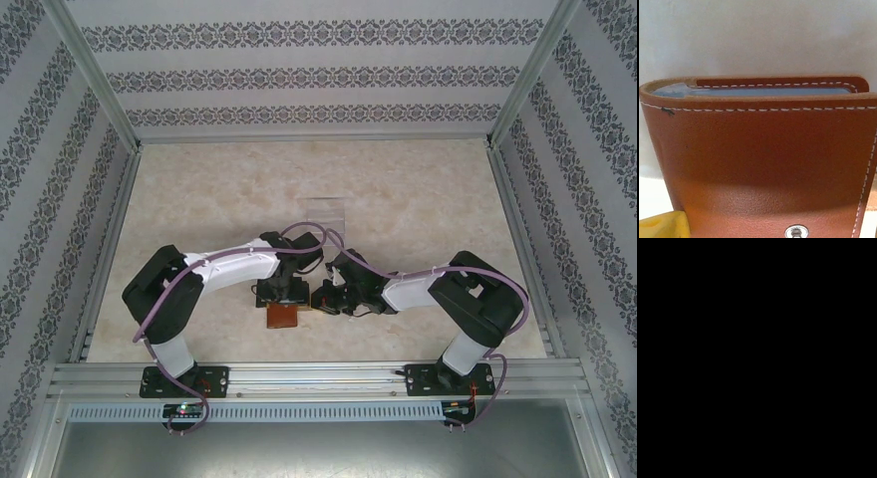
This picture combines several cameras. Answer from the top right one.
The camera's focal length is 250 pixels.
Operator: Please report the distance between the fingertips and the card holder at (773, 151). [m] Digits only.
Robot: 0.034
